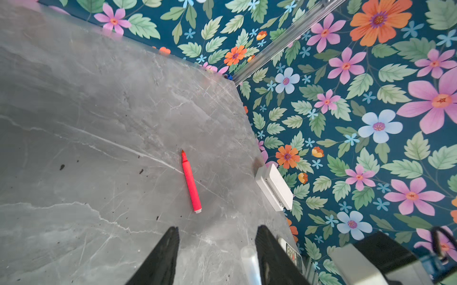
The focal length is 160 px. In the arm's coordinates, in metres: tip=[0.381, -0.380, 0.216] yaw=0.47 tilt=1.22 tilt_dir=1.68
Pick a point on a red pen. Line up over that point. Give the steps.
Red pen: pixel (186, 164)
Going straight down, the gripper lands at: (111, 252)
Offset right in the image ≈ 0.084 m
Offset up in the image ≈ 0.145 m
Image right, in the arm's axes = (cos(yaw), sin(yaw)) = (cos(0.47), sin(0.47)) = (0.892, 0.453)
Image up, in the arm's axes = (-sin(yaw), cos(yaw)) = (-0.453, 0.892)
Move = offset right · image right + offset up · image up = 0.084 · (0.892, 0.453) + 0.145 · (-0.453, 0.892) = (0.009, 0.167) m
Target = tip + move = (0.381, -0.380) + (0.009, 0.167) = (0.390, -0.213) m
Distance to move = √(0.009² + 0.167²) = 0.167 m
Already lined up (within 0.02 m)? 0.167 ≥ 0.02, so no
